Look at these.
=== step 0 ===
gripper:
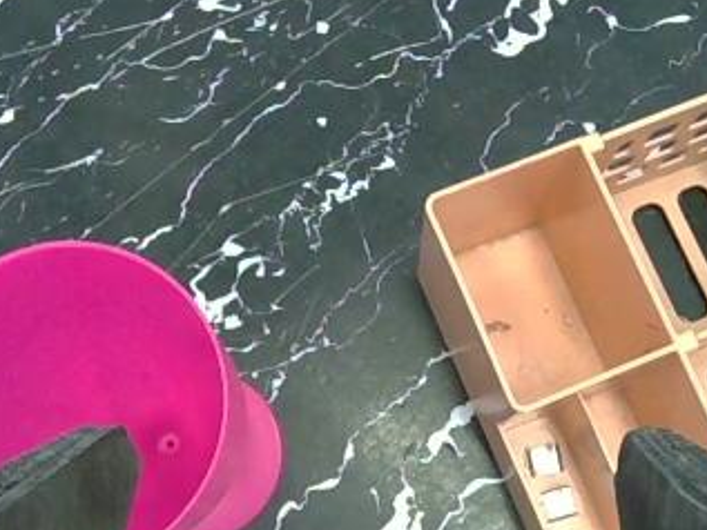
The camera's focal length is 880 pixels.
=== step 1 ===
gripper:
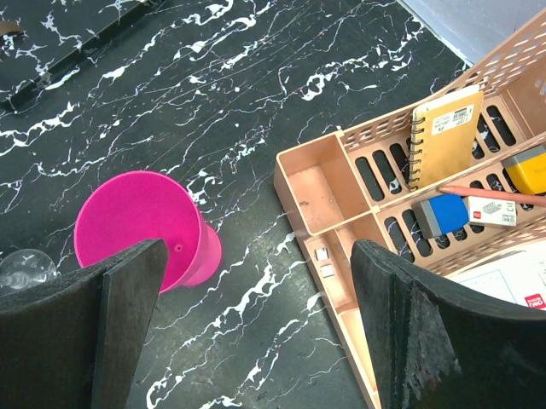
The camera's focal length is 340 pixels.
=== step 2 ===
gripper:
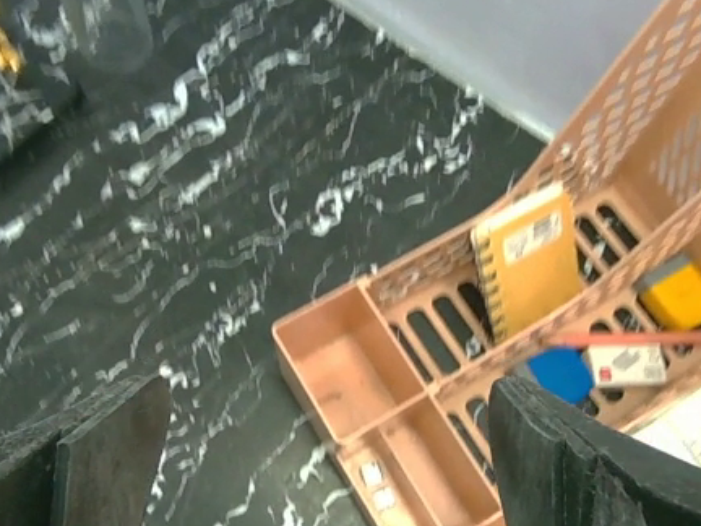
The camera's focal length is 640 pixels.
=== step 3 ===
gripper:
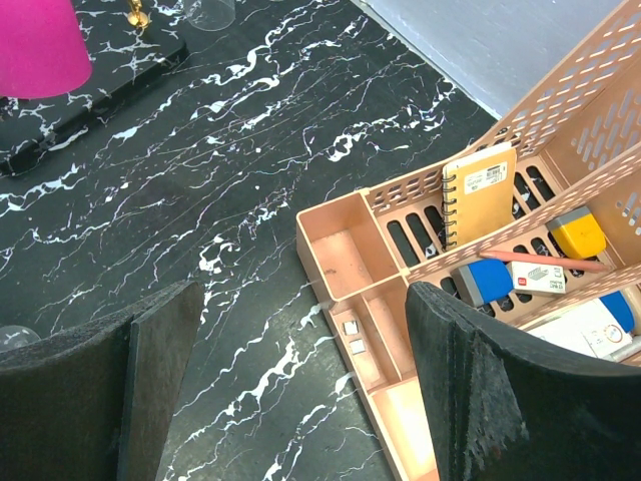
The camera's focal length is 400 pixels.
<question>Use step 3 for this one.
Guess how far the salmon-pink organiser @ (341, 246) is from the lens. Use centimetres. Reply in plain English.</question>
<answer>The salmon-pink organiser @ (341, 246) sits about 42.2 centimetres away.</answer>
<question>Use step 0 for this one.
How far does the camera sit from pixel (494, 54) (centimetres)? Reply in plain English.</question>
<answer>Somewhere near 42.7 centimetres.</answer>
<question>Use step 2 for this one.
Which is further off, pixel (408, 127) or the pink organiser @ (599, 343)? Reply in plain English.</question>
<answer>I think pixel (408, 127).</answer>
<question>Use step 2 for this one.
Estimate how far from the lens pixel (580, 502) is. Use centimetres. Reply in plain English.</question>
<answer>Depth: 9.3 centimetres.</answer>
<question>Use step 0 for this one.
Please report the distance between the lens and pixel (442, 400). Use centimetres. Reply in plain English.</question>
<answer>Depth: 38.1 centimetres.</answer>
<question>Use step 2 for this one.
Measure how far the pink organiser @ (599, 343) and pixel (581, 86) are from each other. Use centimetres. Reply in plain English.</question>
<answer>The distance is about 21.7 centimetres.</answer>
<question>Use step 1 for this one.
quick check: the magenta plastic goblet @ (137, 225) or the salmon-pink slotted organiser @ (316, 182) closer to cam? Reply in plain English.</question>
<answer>It looks like the magenta plastic goblet is nearer.</answer>
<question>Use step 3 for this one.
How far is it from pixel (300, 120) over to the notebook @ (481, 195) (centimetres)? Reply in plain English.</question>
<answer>It's about 22.7 centimetres.</answer>
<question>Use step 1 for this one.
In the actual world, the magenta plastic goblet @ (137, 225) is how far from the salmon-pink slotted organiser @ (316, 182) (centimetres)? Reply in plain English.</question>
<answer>Estimated: 20.5 centimetres.</answer>
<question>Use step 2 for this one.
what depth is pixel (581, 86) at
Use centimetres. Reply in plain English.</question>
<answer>Approximately 53.7 centimetres.</answer>
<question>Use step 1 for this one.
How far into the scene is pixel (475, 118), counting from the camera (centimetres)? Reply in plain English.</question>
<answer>The camera is 35.5 centimetres from pixel (475, 118).</answer>
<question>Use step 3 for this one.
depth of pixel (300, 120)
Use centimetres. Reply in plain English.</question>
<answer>The camera is 47.8 centimetres from pixel (300, 120).</answer>
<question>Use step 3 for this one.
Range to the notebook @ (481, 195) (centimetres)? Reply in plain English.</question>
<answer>39.0 centimetres from the camera.</answer>
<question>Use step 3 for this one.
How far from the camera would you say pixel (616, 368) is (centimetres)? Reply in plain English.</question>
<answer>Roughly 6.2 centimetres.</answer>
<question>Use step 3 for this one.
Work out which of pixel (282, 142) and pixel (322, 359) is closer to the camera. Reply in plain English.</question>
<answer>Pixel (322, 359) is closest.</answer>
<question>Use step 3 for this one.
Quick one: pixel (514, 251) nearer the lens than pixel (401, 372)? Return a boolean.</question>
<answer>False</answer>
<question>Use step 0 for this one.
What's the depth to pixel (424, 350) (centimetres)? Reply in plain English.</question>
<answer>Roughly 38.7 centimetres.</answer>
